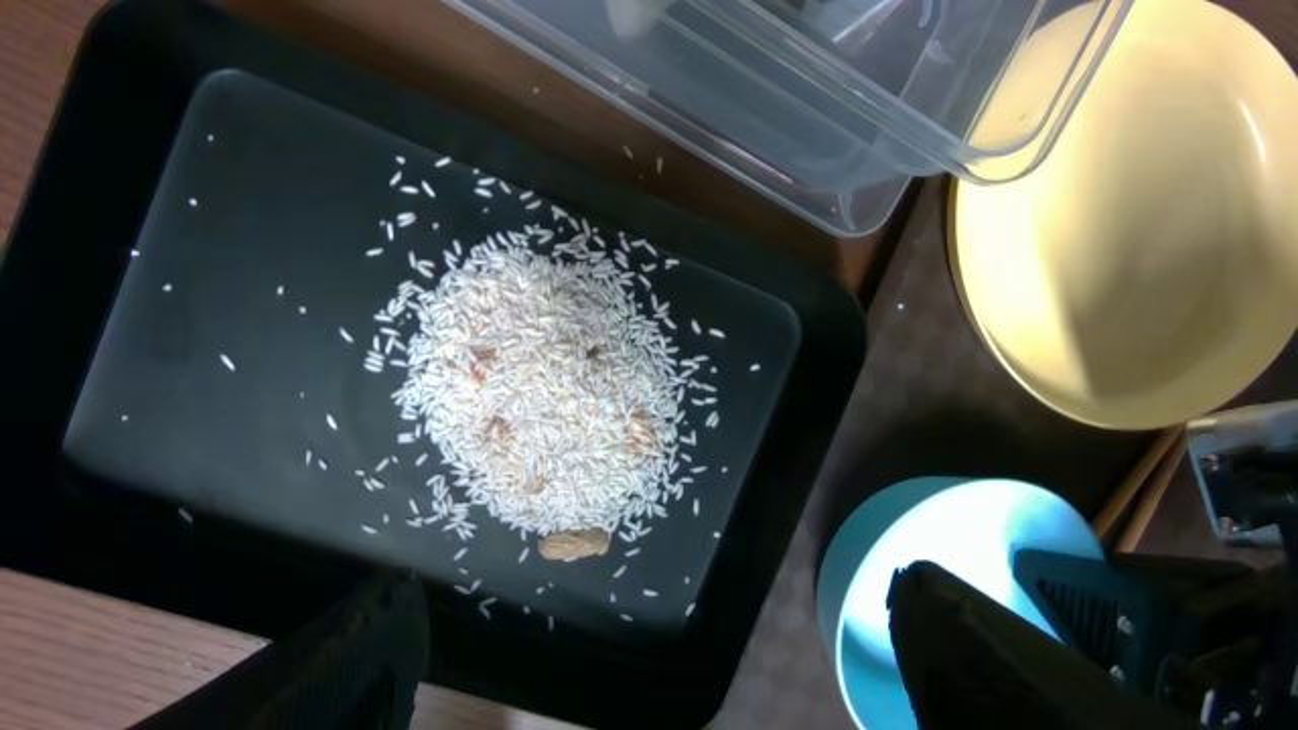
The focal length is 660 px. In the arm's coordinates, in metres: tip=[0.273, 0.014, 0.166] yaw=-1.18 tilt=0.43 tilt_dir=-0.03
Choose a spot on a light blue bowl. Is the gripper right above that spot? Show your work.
Light blue bowl: pixel (958, 524)
Going straight down, the gripper lands at: (573, 424)
Error right in the picture ≈ 0.155 m
Error up in the picture ≈ -0.041 m
Picture right, in the arm's axes = (cos(yaw), sin(yaw)) = (cos(-1.18), sin(-1.18)) = (0.381, -0.925)
Picture up, in the arm's axes = (-sin(yaw), cos(yaw)) = (0.925, 0.381)
Move = error right × picture right + error up × picture up = 0.155 × (0.381, -0.925) + (-0.041) × (0.925, 0.381) = (0.021, -0.159) m
Goal = tip + move = (0.273, 0.014) + (0.021, -0.159) = (0.294, -0.145) m
Distance to move = √(0.021² + (-0.159)²) = 0.160 m
Lined up (within 0.02 m)? 0.160 ≥ 0.02, so no
